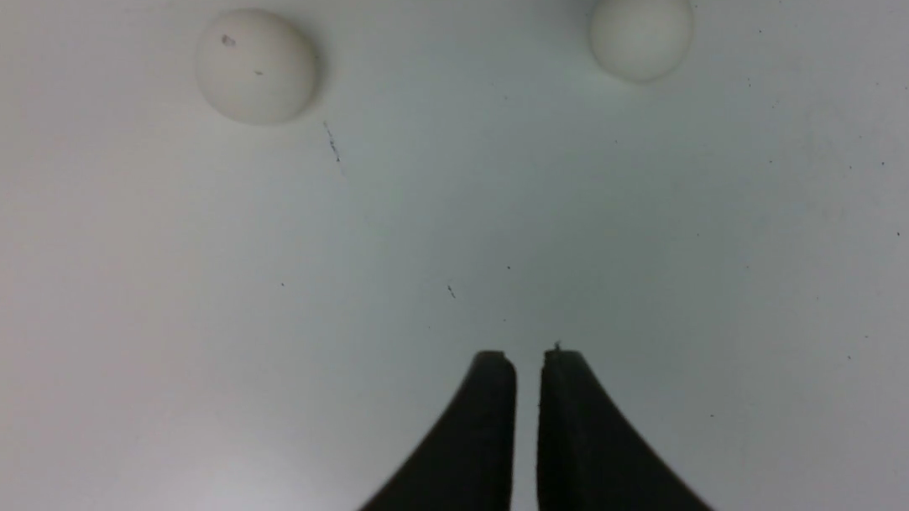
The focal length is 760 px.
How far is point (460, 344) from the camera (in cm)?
28.0
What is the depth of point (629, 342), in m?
0.291
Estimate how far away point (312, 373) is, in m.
0.269
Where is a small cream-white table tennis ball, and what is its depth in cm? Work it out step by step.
Position in the image: (254, 52)
Edges: (196, 67), (316, 67)
Span in pixels = 316 - 196 = 120 px
Physical span ≈ 4.0 cm
Depth = focal length * physical span / span in pixels = 760 * 4.0 / 120 = 25.3 cm
